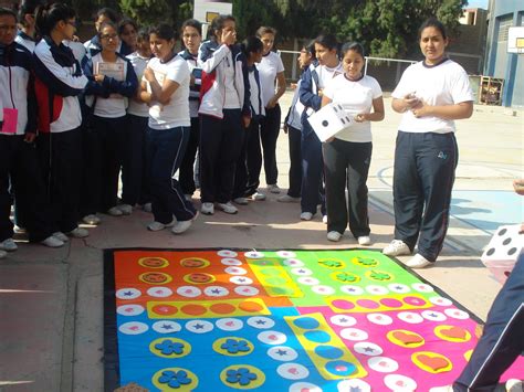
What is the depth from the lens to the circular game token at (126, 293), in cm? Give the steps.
Opposite edges: (115, 294), (141, 293)
Actual size across the line of sight ≈ 16.3 cm
Size in pixels = √((141 - 115)² + (294 - 293)²) = 26 px
Focal length ≈ 590 px
Depth = focal length · actual size / size in pixels = 590 · 16.3 / 26 = 369.9 cm
